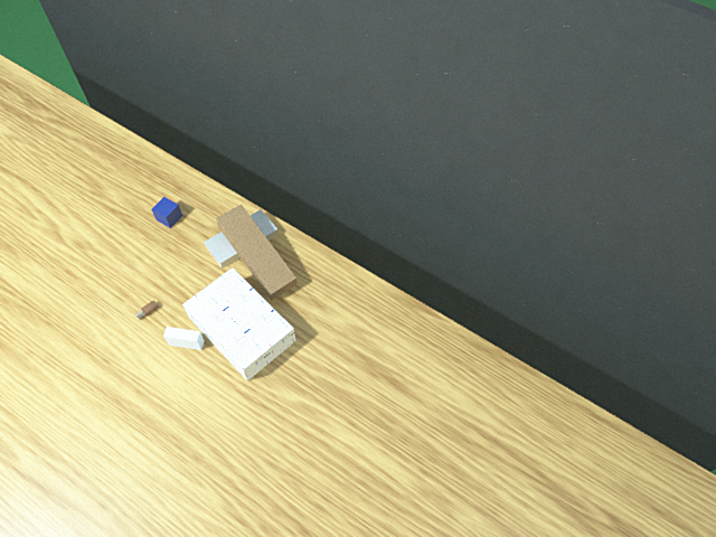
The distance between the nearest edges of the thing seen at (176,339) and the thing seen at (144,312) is 6.1 centimeters.
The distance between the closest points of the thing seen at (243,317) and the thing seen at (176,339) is 0.8 centimeters.
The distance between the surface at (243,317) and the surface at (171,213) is 28.5 centimeters.
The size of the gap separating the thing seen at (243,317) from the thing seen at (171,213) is 18.5 centimeters.
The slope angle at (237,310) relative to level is 0 degrees.
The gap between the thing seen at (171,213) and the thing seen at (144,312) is 16.4 centimeters.
